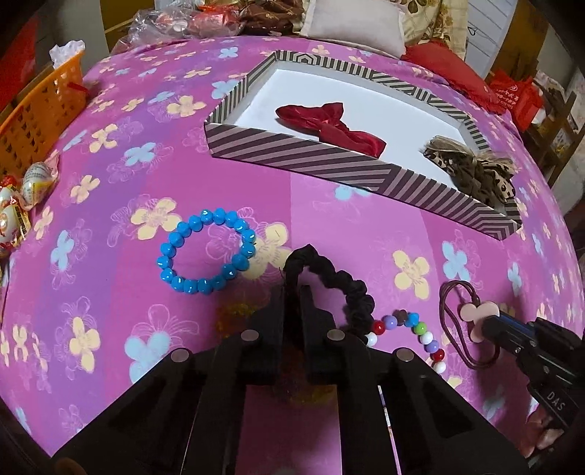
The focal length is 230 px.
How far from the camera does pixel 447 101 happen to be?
35.2 cm

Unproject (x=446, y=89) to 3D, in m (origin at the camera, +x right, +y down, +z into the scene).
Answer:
(0.437, -0.417, 0.407)

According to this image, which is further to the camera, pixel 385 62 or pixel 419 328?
pixel 385 62

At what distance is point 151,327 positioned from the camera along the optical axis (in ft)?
0.377

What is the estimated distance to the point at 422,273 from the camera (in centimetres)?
14.9

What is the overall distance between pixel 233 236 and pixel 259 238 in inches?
0.70

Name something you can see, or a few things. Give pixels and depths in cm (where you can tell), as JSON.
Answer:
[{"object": "striped box", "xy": [292, 154], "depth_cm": 16.0}, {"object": "black scrunchie", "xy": [347, 290], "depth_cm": 13.3}, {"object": "dark red hair tie", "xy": [456, 329]}, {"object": "red bow", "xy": [329, 124]}, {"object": "leopard-print scrunchie", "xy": [475, 171], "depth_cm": 18.9}, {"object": "blue bead bracelet", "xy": [206, 251]}]

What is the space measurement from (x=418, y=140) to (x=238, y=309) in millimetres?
272

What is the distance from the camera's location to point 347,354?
0.214 feet

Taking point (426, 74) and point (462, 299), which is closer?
point (462, 299)

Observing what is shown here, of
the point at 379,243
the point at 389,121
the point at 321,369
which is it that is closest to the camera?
the point at 321,369

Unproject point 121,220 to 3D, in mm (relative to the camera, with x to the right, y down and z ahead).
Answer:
(-136, -15, 146)

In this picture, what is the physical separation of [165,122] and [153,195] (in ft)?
0.362

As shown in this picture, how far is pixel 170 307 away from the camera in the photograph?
123 mm

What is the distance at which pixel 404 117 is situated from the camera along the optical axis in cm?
25.1

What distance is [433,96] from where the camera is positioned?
24.7 centimetres

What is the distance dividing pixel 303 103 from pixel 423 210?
17.9 centimetres

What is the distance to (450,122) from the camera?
27.0 cm
